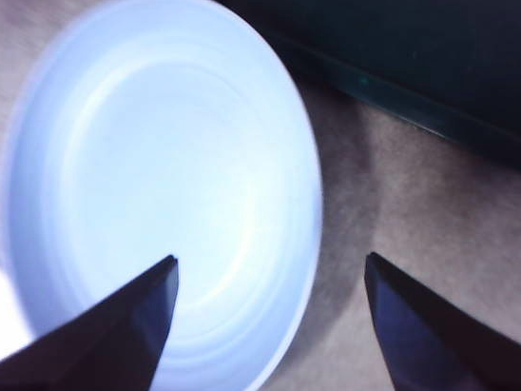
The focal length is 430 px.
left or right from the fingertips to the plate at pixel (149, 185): left
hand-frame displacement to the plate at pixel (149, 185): 6.4 cm left, 2.0 cm down and 10.4 cm forward
